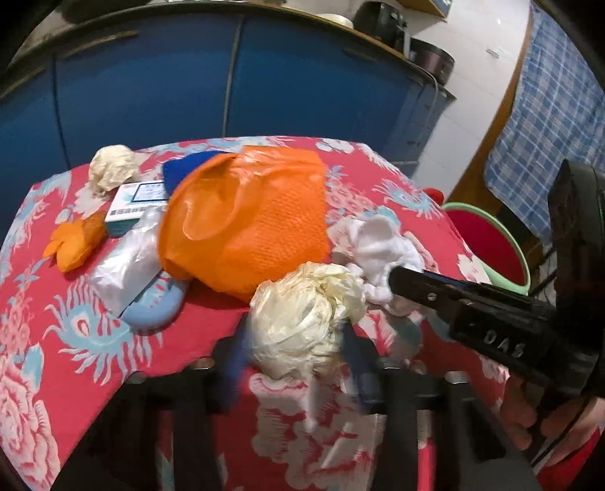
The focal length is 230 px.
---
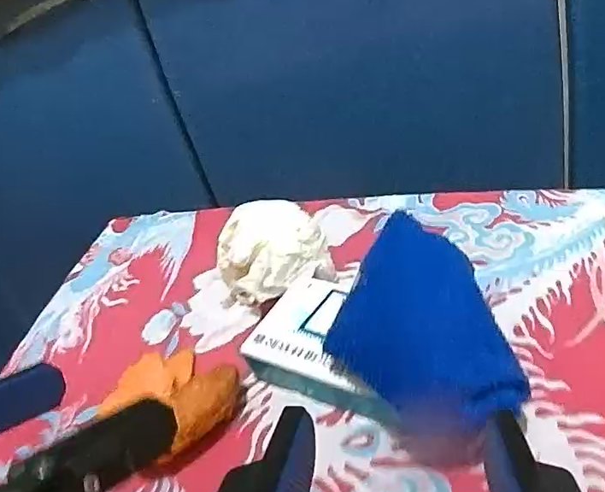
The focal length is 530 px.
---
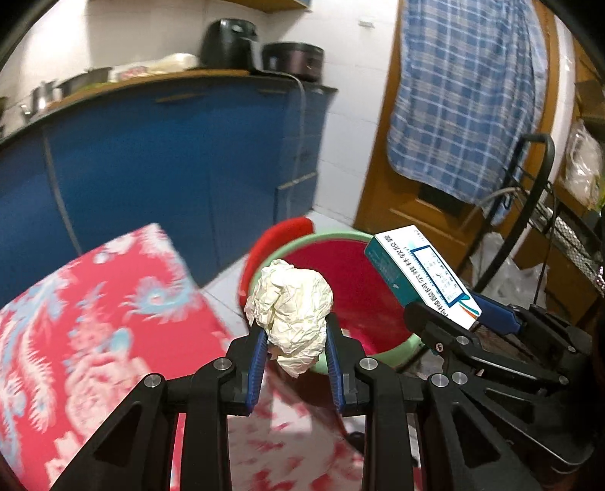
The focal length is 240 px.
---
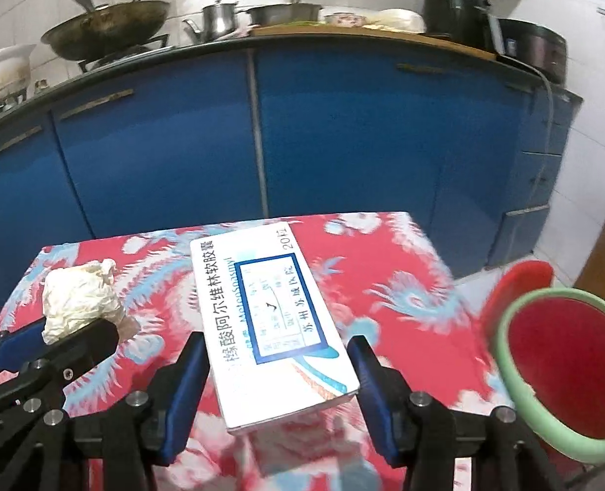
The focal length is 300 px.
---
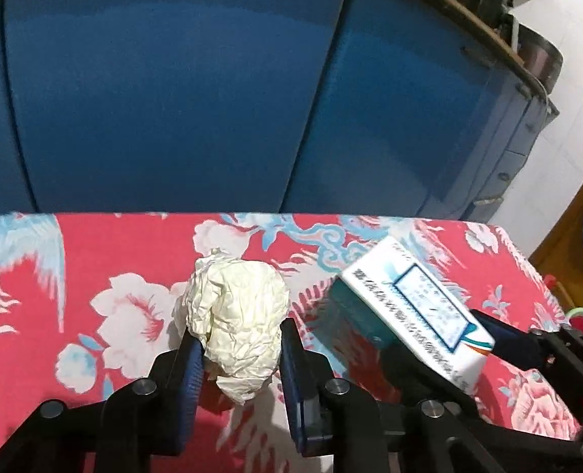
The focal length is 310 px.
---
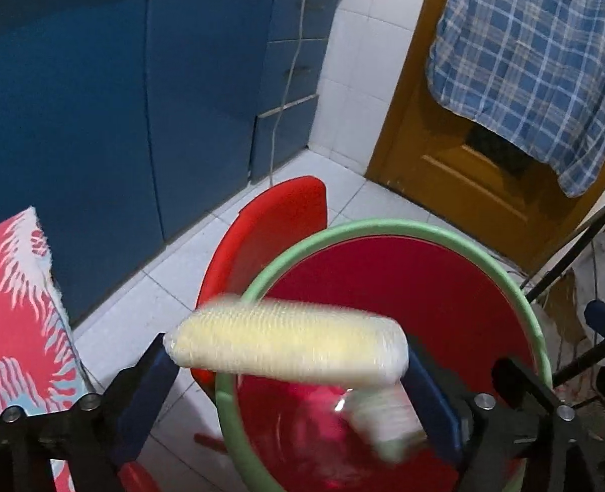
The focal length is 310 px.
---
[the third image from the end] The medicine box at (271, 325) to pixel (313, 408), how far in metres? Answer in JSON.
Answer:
{"estimate_m": 0.032}
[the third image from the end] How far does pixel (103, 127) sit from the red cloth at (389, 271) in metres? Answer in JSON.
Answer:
{"estimate_m": 0.508}
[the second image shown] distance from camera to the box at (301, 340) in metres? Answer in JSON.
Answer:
{"estimate_m": 0.211}
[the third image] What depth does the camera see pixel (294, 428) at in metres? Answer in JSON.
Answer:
{"estimate_m": 0.136}
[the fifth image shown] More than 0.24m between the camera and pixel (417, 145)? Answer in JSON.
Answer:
{"estimate": true}
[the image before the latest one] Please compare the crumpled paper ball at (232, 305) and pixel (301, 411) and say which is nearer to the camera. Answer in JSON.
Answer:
{"estimate": "pixel (301, 411)"}
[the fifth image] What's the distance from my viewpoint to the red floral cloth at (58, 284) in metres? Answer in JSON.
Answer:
{"estimate_m": 0.138}
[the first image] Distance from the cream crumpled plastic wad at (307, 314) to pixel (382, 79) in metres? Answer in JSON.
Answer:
{"estimate_m": 0.828}
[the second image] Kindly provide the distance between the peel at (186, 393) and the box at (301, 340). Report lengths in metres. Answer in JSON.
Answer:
{"estimate_m": 0.052}
